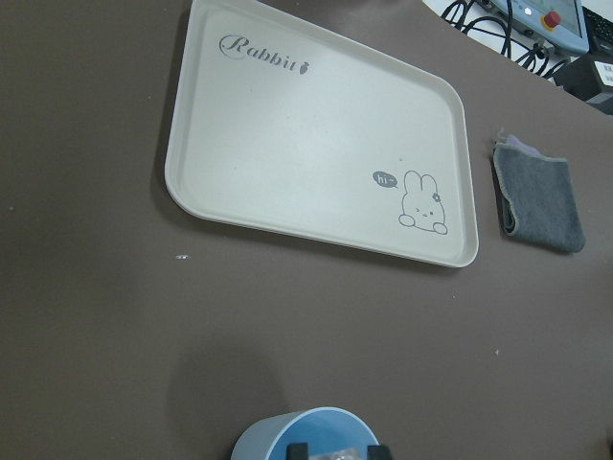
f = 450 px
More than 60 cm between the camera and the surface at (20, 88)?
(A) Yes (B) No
B
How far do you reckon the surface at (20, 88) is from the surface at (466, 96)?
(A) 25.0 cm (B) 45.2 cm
B
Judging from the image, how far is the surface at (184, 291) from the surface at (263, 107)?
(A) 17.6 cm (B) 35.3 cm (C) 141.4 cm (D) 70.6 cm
A
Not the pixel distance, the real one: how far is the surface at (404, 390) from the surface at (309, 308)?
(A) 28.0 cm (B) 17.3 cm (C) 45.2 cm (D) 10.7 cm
D
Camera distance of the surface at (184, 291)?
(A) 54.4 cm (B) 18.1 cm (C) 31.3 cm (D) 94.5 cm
C
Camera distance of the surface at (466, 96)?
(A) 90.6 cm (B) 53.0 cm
B
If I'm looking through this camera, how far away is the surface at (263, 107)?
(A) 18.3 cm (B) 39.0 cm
B
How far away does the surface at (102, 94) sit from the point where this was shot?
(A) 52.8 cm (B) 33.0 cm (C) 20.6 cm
B
